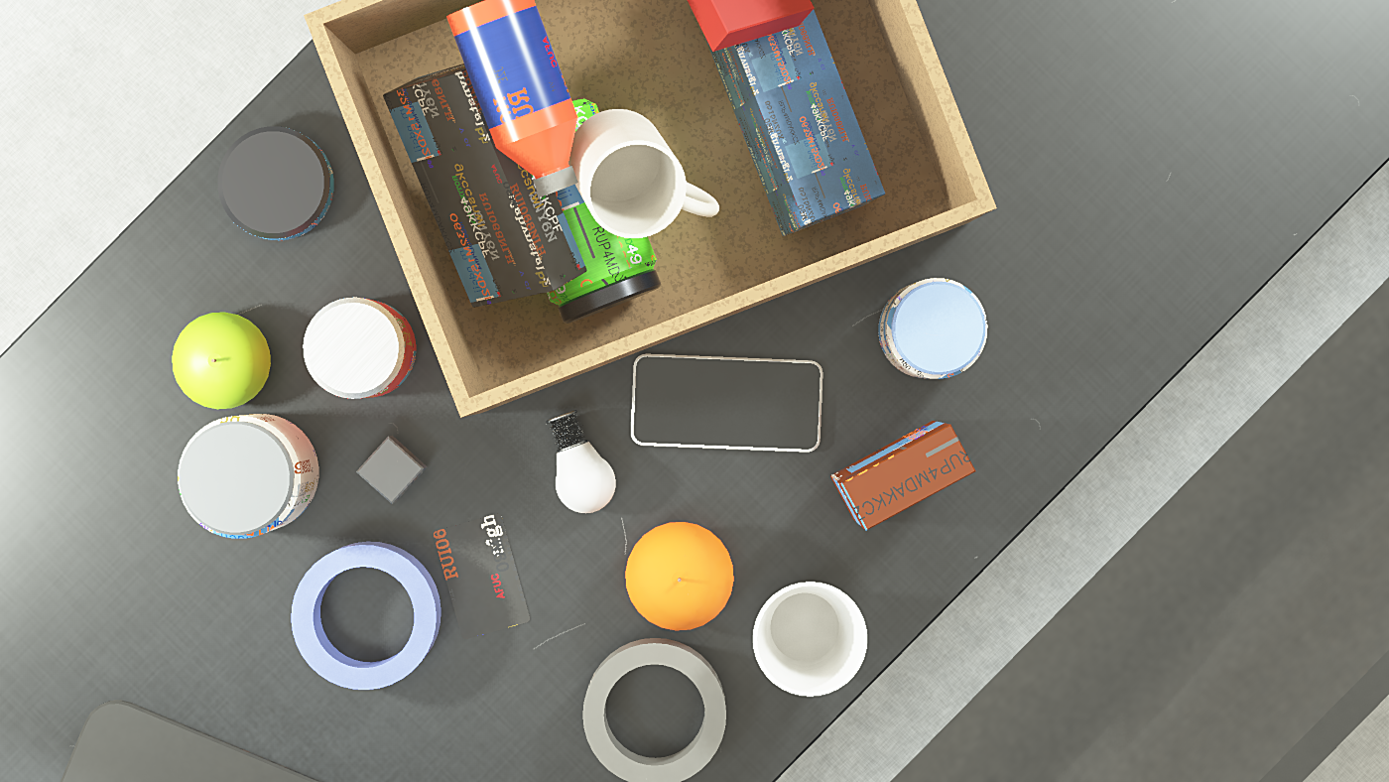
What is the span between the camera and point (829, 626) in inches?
96.80

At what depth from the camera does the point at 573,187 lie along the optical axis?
2372 mm

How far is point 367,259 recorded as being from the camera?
2460mm

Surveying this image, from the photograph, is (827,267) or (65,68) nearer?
(827,267)

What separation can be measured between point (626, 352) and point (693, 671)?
0.294 metres

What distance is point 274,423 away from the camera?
236.8 cm

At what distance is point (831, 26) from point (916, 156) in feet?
0.387

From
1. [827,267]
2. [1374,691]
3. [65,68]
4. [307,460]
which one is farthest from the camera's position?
[65,68]

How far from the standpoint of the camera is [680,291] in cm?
245.8

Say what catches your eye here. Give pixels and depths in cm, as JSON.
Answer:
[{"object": "card", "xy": [481, 576], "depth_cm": 246.1}]

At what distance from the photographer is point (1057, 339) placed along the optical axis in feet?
8.077

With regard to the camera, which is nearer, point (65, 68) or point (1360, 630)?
point (1360, 630)

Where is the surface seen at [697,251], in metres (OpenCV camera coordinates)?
(0.003, -0.106, 2.458)

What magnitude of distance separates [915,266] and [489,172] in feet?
1.134

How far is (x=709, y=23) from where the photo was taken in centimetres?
232.7

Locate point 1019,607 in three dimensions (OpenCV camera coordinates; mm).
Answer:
(331, 221, 3282)

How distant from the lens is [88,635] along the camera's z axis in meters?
2.462

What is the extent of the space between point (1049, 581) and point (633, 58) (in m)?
1.023
